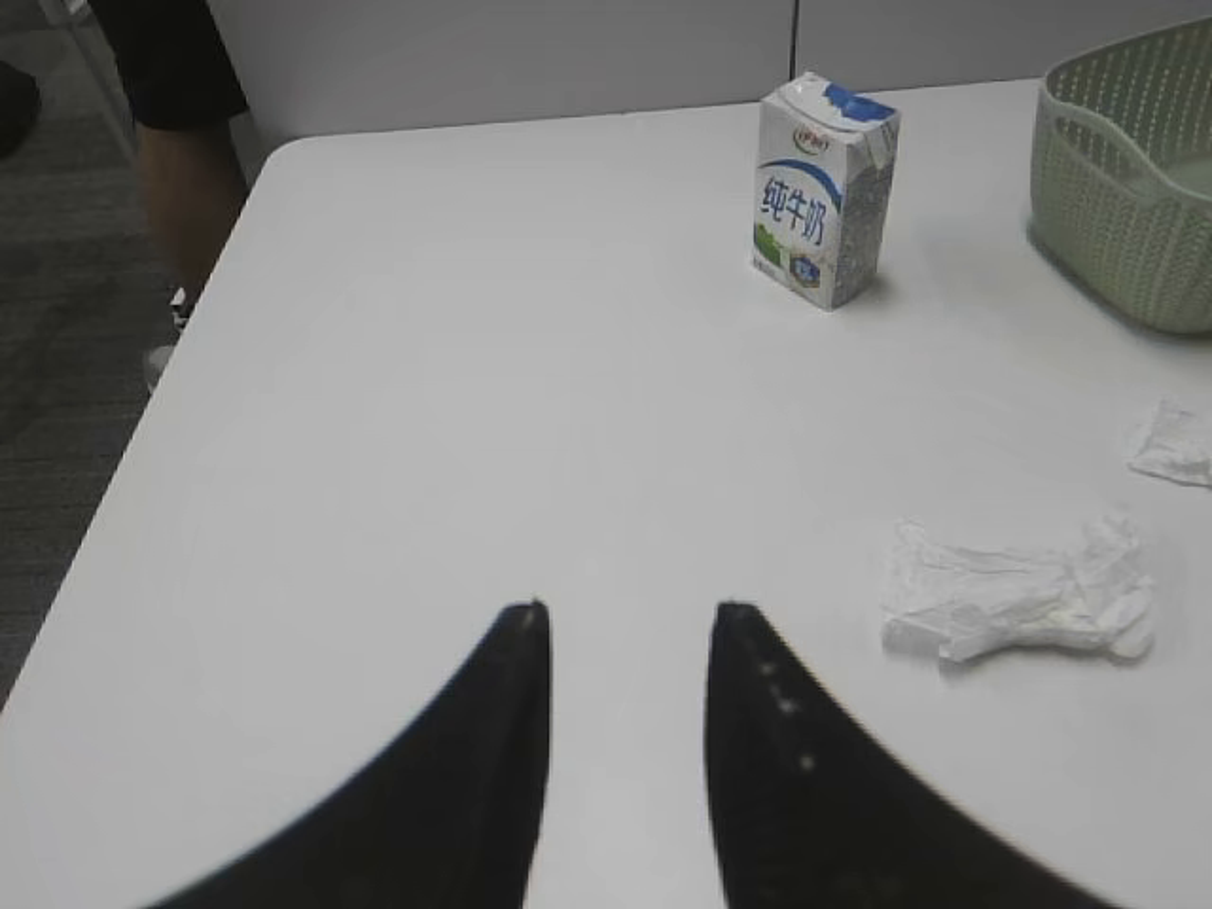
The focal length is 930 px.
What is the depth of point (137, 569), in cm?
44.2
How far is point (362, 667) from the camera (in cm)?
39.6
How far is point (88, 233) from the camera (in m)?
1.86
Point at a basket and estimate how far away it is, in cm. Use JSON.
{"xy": [1131, 180], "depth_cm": 44.5}
